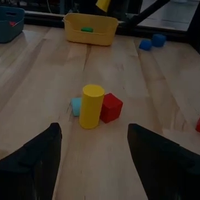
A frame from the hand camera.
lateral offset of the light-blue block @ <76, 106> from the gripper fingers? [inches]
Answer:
The left-right offset of the light-blue block @ <76, 106> with respect to the end effector is 0.7 inches left.
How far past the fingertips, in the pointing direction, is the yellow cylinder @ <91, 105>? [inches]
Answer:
To be level with the yellow cylinder @ <91, 105>, the gripper must still advance 4.8 inches.
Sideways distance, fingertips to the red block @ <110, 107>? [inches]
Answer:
With respect to the gripper tips, the lateral displacement of the red block @ <110, 107> is 1.3 inches right.
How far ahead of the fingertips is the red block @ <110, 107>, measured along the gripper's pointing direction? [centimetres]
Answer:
Measured along the approach axis, the fingertips are short of the red block @ <110, 107> by 14.2 centimetres.
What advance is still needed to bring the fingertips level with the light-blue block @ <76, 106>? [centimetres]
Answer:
In the pointing direction, the distance still to close between the jaws and the light-blue block @ <76, 106> is 16.1 centimetres.
